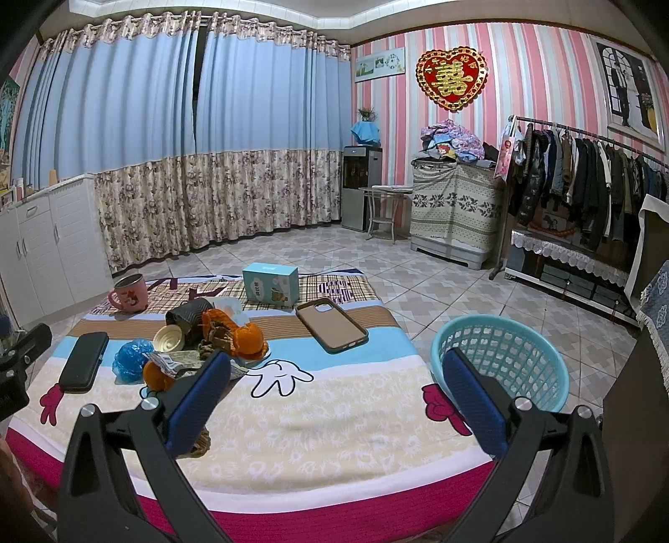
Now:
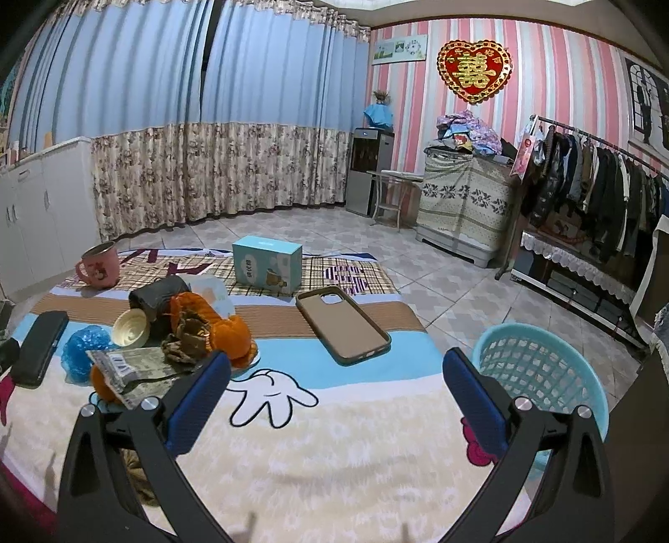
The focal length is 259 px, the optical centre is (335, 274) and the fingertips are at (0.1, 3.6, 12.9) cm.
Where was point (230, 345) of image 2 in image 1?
[249, 343]
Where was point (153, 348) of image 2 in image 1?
[190, 351]
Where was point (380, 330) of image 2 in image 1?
[360, 327]
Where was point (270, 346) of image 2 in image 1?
[277, 344]
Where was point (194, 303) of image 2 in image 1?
[218, 317]
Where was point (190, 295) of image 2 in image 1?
[215, 310]
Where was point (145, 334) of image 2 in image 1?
[181, 342]
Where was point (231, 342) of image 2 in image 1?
[250, 342]
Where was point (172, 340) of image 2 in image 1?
[205, 344]
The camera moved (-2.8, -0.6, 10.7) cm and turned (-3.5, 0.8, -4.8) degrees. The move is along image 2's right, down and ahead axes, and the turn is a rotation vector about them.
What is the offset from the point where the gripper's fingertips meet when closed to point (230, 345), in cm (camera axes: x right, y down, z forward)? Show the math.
Same point in image 1: (249, 343)
Lens distortion: small
Corrected for the turn = (249, 343) rotated by (3.5, -0.8, 4.8) degrees = (241, 319)
Parallax in y = 319 - 345 = -26 px
Pixels from centre = 319 - 274 = 45 px
Depth = (focal length · move down - pixels from centre · move ahead) / parallax = (259 · (-0.6) - 45 · 10.7) / (-26) = (-155.4 - 481.5) / (-26) = -636.9 / (-26) = 24.5 cm
Right of the camera ≈ -10.9 cm
Down from the camera ≈ 7.4 cm
From the fingertips = (right, down, depth) - fingertips = (-10.9, 7.4, 24.5) - (0.1, 3.6, 12.9) = (-11.0, 3.8, 11.6) cm
Between the fingers? no
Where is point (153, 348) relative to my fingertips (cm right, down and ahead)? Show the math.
Same point in image 1: (190, 351)
Lens distortion: too large to triangulate
Depth by eye ≈ 22.8 cm
Right of the camera ≈ -20.4 cm
Down from the camera ≈ 8.4 cm
From the fingertips = (right, down, depth) - fingertips = (-20.4, 8.4, 22.8) - (0.1, 3.6, 12.9) = (-20.5, 4.8, 9.9) cm
Between the fingers? no
